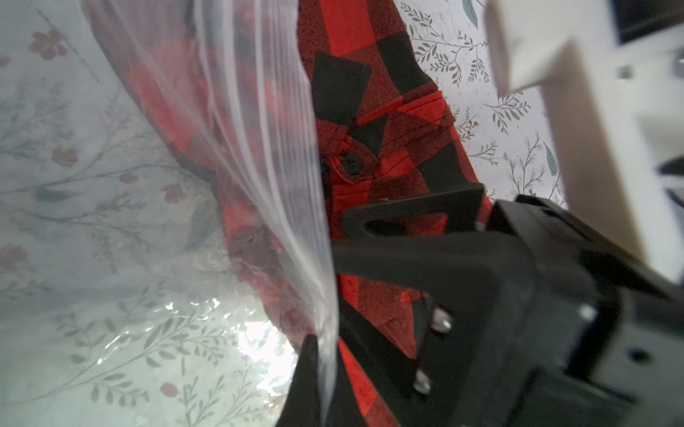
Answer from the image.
Operator: Which is nearer to the camera, would you say: the point at (487, 126) or the point at (46, 224)?
Robot: point at (46, 224)
Operator: From this vantage point, how far off is the point at (57, 367) in mm? Leave out the unit.
Robot: 119
Operator: Please tell me the depth of the point at (441, 300) as seen from the camera. (Unit: mm) Leave out the unit.
Robot: 69
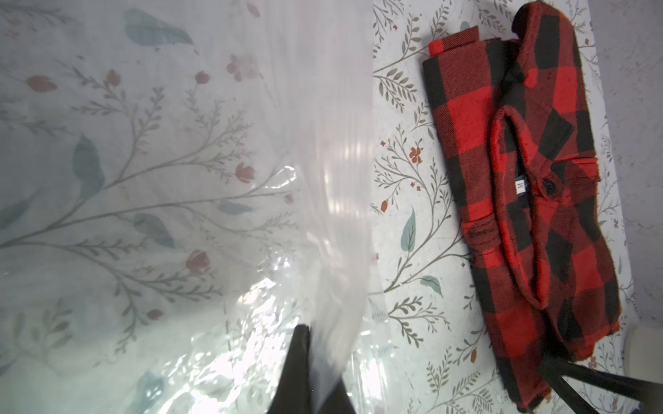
Operator: Which is nearer to the camera, would you say: the point at (254, 23) or the point at (441, 291)?
Robot: point at (254, 23)
Operator: From this vantage point, how far off is the point at (258, 335) in mm? Leave out the unit.
Robot: 131
Operator: Please tell me the depth of the point at (214, 144) as seen from the camera. (Unit: mm) Leave out the unit.
Robot: 126
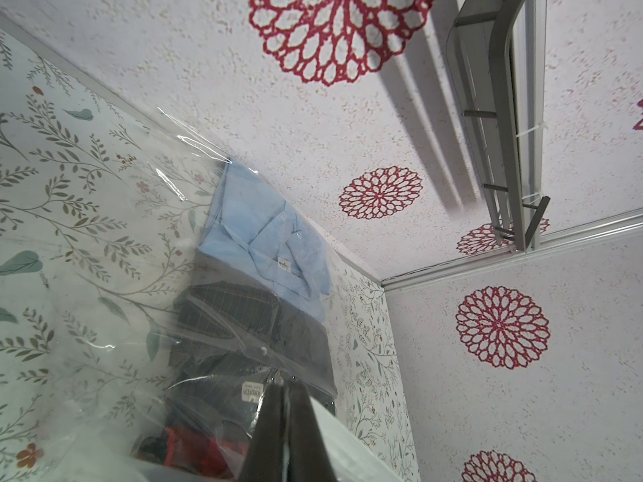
Operator: Which is nearer to the camera, would you say: the point at (614, 442) or the point at (77, 299)?
Robot: point at (77, 299)
Operator: From this vantage point, how far off is the point at (3, 92) in mm? Leave out the unit.
Robot: 219
Operator: Please tell me the depth of the point at (288, 167) as seen from the camera. (Unit: mm) Leave out the unit.
Robot: 478
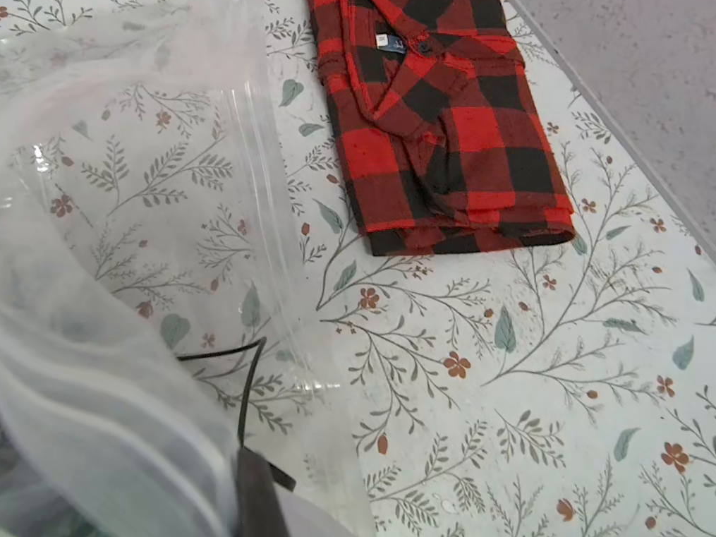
Operator: From this vantage point, how far off is the point at (385, 161) in mm? Leave out the unit.
Robot: 394
Operator: Please tell me the depth of the point at (380, 323) as seen from the camera. (Unit: mm) Leave out the unit.
Robot: 368
